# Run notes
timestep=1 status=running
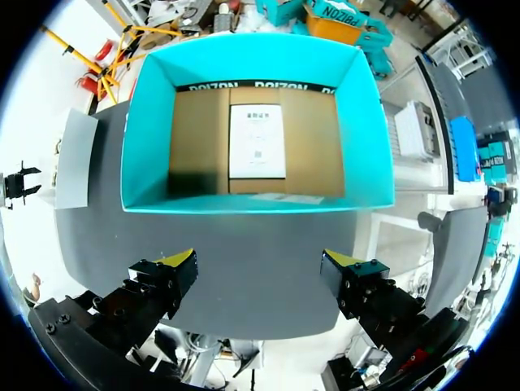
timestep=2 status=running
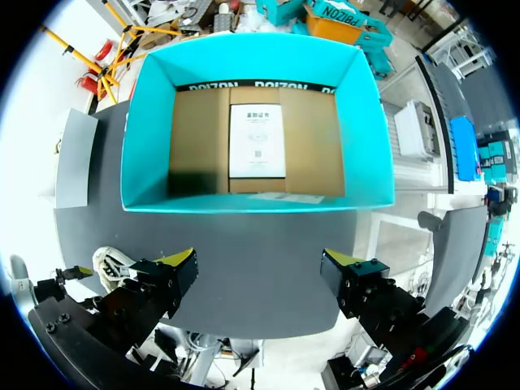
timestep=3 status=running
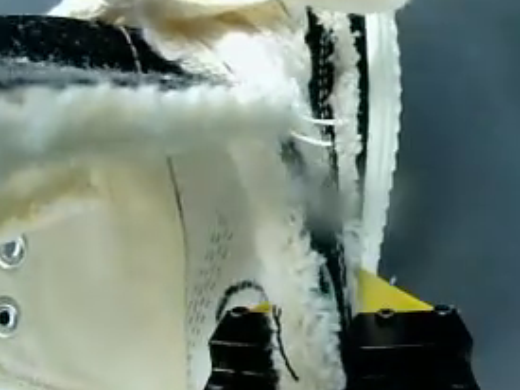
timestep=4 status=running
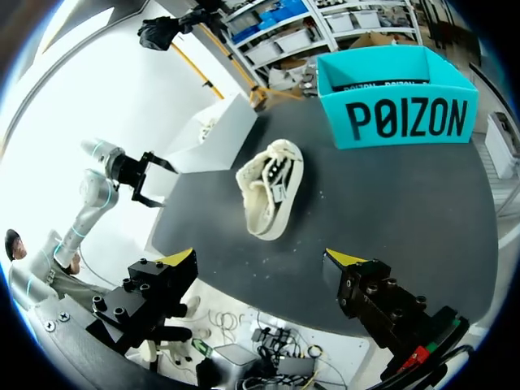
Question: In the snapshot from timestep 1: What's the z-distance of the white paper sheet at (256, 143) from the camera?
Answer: 34.8cm

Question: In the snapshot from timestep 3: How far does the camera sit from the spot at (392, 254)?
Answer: 24.8cm

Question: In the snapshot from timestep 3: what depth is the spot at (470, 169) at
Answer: 23.5cm

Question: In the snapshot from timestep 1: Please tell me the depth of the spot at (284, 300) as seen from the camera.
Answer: 35.5cm

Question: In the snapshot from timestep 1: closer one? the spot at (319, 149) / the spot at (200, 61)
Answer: The spot at (200, 61)

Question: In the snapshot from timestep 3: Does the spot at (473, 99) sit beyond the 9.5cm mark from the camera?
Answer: Yes

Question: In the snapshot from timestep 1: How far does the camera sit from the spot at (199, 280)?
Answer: 35.0cm

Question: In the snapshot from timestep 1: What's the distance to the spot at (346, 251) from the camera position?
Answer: 35.5cm

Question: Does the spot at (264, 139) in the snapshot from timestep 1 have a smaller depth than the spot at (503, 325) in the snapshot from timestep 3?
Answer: No

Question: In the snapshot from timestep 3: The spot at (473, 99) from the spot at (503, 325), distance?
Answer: 17.1cm

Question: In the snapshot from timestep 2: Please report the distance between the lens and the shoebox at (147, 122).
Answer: 24.3cm

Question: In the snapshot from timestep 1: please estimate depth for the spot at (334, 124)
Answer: 34.6cm

